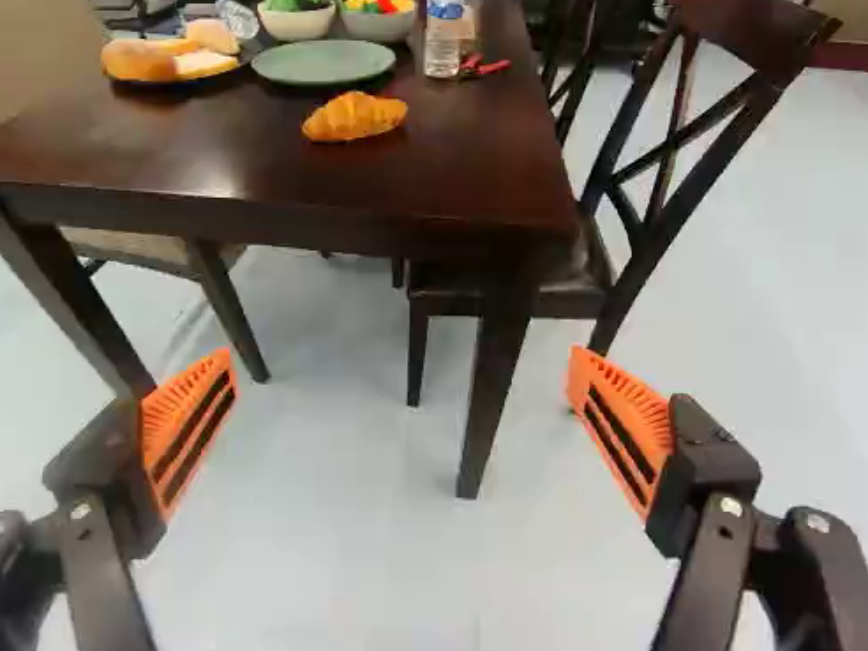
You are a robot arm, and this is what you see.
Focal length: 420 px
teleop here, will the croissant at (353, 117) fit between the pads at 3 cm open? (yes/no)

No.

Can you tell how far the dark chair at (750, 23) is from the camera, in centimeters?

~52.3 cm.

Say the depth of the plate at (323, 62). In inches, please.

~30.3 in.

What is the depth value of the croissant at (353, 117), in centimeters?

~52.2 cm.

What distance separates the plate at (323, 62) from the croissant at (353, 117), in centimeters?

~32.7 cm.

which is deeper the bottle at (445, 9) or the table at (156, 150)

The bottle.

